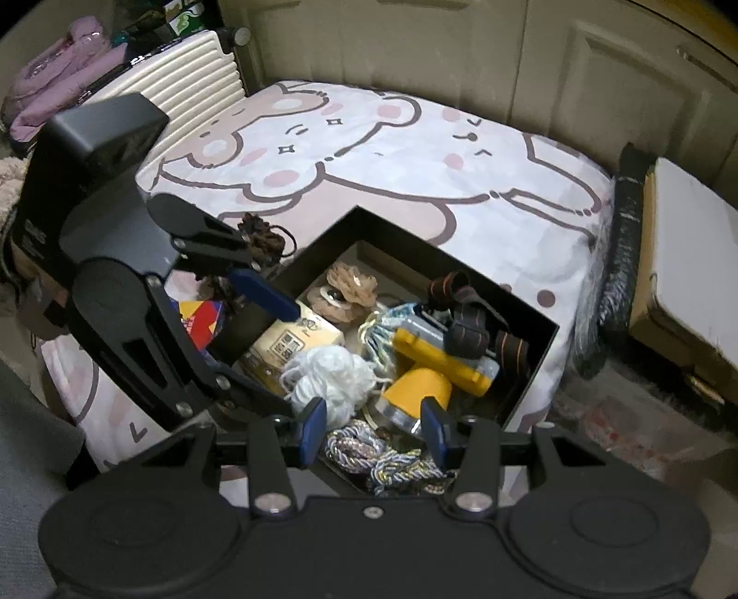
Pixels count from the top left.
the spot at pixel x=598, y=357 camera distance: 23 cm
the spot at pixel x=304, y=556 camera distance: 4 cm
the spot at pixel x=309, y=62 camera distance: 59 cm
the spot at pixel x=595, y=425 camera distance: 31 cm
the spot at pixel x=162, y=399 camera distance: 12 cm
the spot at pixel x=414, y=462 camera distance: 21 cm
